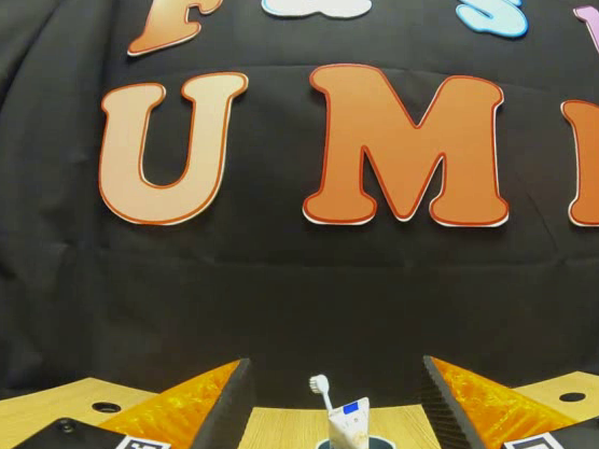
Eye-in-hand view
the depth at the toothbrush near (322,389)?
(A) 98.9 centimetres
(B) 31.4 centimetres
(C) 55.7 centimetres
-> (B)
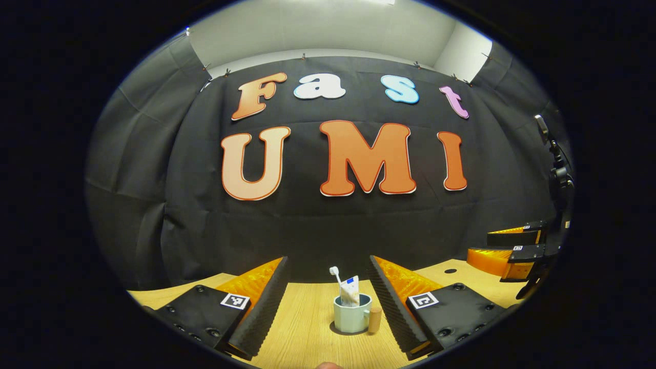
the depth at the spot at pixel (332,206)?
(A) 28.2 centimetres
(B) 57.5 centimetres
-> (B)
